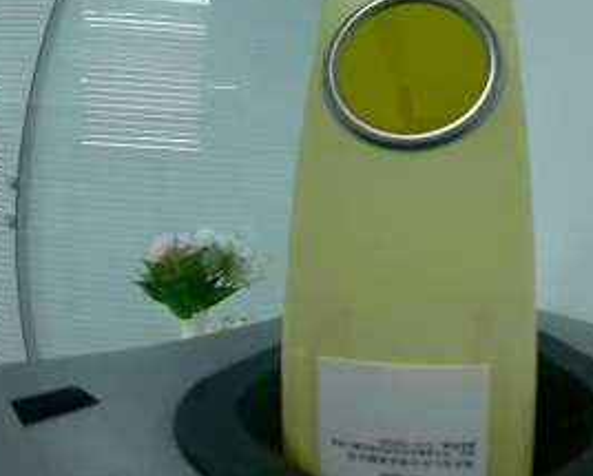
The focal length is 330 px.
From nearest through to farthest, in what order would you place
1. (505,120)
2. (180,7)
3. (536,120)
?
1. (505,120)
2. (536,120)
3. (180,7)

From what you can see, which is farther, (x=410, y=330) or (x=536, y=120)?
(x=536, y=120)

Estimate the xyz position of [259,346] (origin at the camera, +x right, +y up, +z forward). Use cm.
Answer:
(-1.0, -2.7, 9.1)

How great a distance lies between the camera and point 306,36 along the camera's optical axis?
104.6 cm

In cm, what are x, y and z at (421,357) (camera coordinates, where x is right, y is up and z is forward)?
(2.3, -2.5, 6.7)

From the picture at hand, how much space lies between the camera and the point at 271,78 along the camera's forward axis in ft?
3.476

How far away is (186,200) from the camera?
1.081m

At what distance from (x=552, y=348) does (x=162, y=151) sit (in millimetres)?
1140

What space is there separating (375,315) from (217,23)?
1.244 m

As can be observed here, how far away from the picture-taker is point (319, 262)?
0.247 feet

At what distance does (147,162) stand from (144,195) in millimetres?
99

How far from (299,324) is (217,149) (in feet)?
3.500

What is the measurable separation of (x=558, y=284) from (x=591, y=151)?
1.075 ft

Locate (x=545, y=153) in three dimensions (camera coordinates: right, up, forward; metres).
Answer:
(0.590, 0.173, 0.639)

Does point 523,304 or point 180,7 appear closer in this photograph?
point 523,304

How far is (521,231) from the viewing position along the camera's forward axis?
58 mm

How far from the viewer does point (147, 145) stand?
3.476 feet

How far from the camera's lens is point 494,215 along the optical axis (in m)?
0.060

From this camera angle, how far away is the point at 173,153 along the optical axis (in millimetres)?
1068

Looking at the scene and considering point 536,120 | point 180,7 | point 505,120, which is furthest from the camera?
point 180,7

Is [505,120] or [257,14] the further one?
[257,14]

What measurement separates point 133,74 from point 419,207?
4.028ft

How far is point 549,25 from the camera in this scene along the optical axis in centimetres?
54.6
